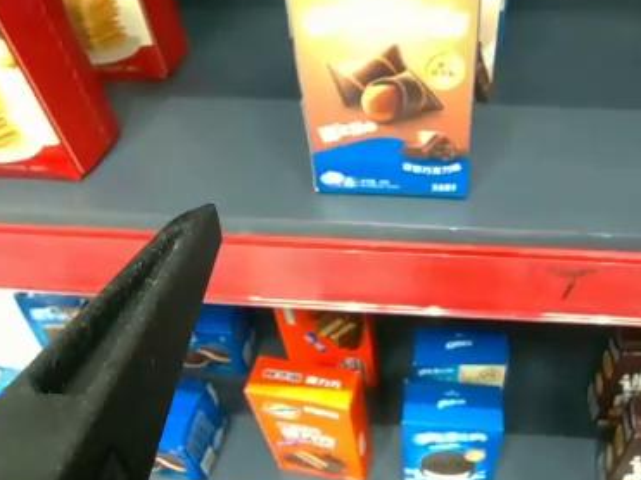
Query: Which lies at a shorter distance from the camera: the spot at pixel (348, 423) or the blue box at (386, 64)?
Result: blue box at (386, 64)
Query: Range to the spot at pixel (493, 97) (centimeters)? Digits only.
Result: 39.3
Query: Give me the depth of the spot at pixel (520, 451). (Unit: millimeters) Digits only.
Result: 619
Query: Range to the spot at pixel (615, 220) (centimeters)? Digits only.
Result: 29.2
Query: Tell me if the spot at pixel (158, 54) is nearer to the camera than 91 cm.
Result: yes
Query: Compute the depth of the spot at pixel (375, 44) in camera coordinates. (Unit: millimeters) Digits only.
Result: 268
